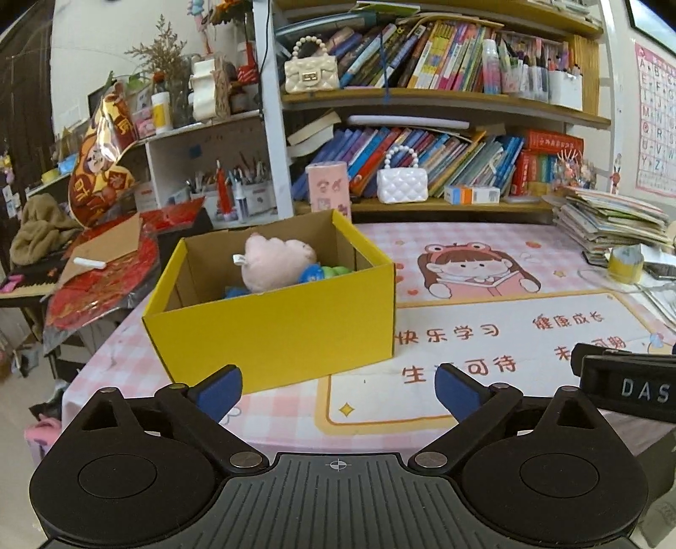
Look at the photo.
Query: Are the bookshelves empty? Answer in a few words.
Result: No, they hold many books.
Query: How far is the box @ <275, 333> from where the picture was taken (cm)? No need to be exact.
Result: In this image, the depth of the box @ <275, 333> is roughly 28 cm.
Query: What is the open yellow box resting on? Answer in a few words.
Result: A table with a pink checkered cover
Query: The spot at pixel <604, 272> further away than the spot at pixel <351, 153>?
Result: no
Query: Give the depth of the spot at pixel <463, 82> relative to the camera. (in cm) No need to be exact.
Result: The camera sees the spot at pixel <463, 82> at a depth of 63 cm.
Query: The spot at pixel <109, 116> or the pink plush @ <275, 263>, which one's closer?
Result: Of the pink plush @ <275, 263> and the spot at pixel <109, 116>, the camera is closer to the pink plush @ <275, 263>.
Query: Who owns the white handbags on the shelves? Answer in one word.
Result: Unknown
